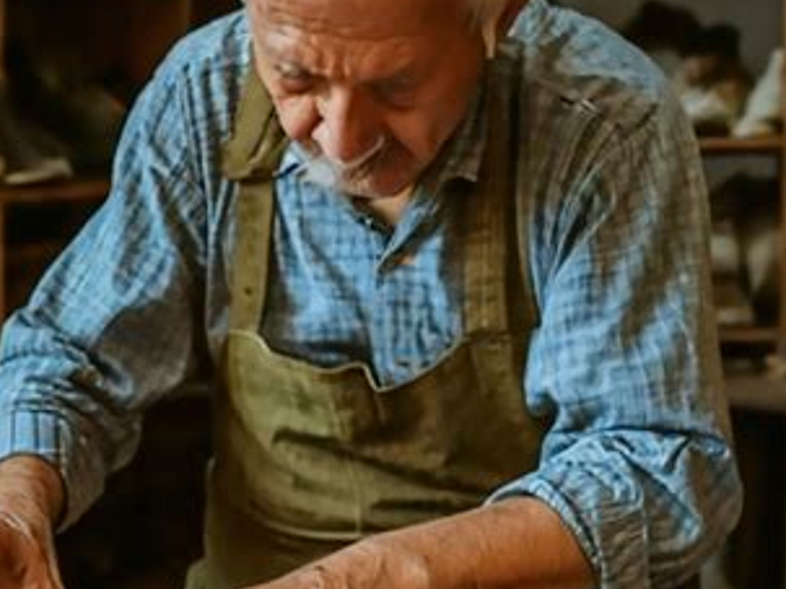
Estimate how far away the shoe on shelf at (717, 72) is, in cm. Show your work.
Opposite edges: (714, 24), (713, 134)
Physical size ≈ 19.2 cm
Size in pixels = √((714 - 713)² + (134 - 24)²) = 110 px
Focal length ≈ 1540 px
Depth = focal length · physical size / size in pixels = 1540 · 19.2 / 110 = 268.8 cm
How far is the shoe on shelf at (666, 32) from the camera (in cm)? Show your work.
Opposite edges: (637, 7), (690, 50)
Physical size ≈ 12.6 cm
Size in pixels = √((690 - 637)² + (50 - 7)²) = 68 px
Depth = focal length · physical size / size in pixels = 1540 · 12.6 / 68 = 285.4 cm
